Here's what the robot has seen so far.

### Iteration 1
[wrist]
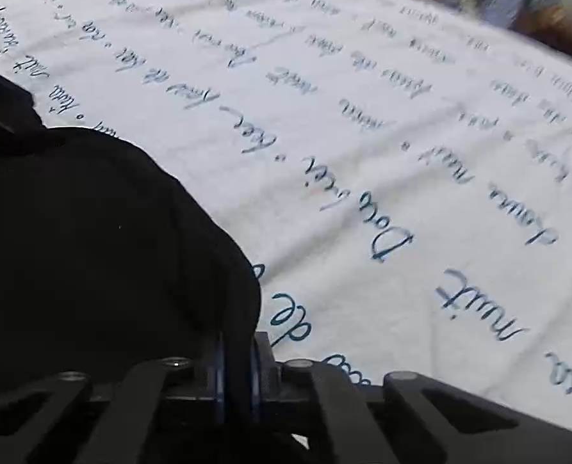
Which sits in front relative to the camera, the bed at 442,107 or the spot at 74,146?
The nearer to the camera, of the bed at 442,107 and the spot at 74,146, is the spot at 74,146.
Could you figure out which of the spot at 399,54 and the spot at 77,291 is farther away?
For the spot at 399,54 versus the spot at 77,291, the deeper object is the spot at 399,54.
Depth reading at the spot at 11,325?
Looking through the camera, the spot at 11,325 is about 6.0 inches away.
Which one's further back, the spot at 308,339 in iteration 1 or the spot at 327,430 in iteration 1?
Between the spot at 308,339 in iteration 1 and the spot at 327,430 in iteration 1, the object deeper in the scene is the spot at 308,339 in iteration 1.

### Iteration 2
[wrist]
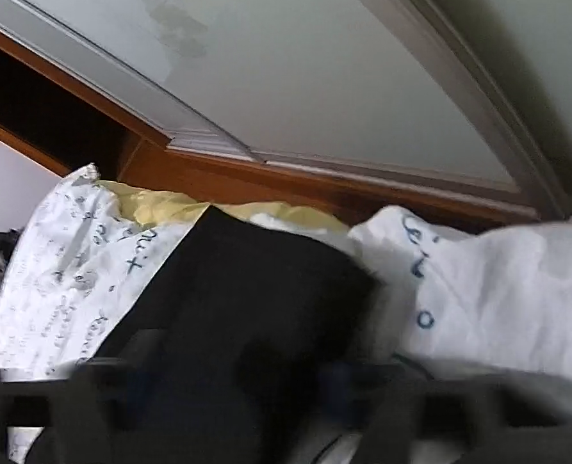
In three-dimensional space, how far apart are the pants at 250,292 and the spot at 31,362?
The distance of the pants at 250,292 from the spot at 31,362 is about 13.2 inches.
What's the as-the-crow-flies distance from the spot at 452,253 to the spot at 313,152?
The segment joining the spot at 452,253 and the spot at 313,152 has a length of 32.0 inches.
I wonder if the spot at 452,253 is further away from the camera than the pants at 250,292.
No.

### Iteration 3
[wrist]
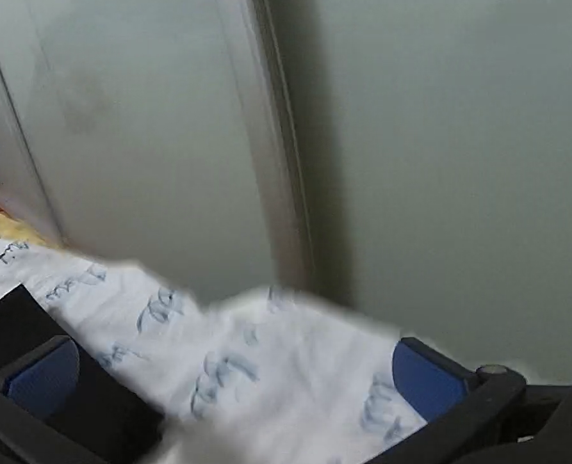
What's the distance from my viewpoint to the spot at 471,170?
Along the camera's viewing axis, the spot at 471,170 is 15.2 inches out.
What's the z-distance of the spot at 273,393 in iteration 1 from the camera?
The estimated depth of the spot at 273,393 in iteration 1 from the camera is 3.5 inches.
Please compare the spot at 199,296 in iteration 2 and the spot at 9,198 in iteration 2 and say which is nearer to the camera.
Weighing the spot at 199,296 in iteration 2 against the spot at 9,198 in iteration 2 for camera distance, the nearer is the spot at 199,296 in iteration 2.
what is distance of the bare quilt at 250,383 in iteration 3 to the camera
The bare quilt at 250,383 in iteration 3 sits 7.1 inches from the camera.
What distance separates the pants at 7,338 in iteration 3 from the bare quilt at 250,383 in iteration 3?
The segment joining the pants at 7,338 in iteration 3 and the bare quilt at 250,383 in iteration 3 has a length of 4.5 inches.
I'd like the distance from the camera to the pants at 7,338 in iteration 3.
Judging by eye, the pants at 7,338 in iteration 3 is 7.4 inches from the camera.
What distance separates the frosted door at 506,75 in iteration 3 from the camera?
Seen from the camera, the frosted door at 506,75 in iteration 3 lies at a depth of 12.6 inches.
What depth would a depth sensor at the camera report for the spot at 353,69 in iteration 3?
The distance from the camera to the spot at 353,69 in iteration 3 is 15.7 inches.
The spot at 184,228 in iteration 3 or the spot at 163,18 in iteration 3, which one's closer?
The nearer to the camera, of the spot at 163,18 in iteration 3 and the spot at 184,228 in iteration 3, is the spot at 163,18 in iteration 3.
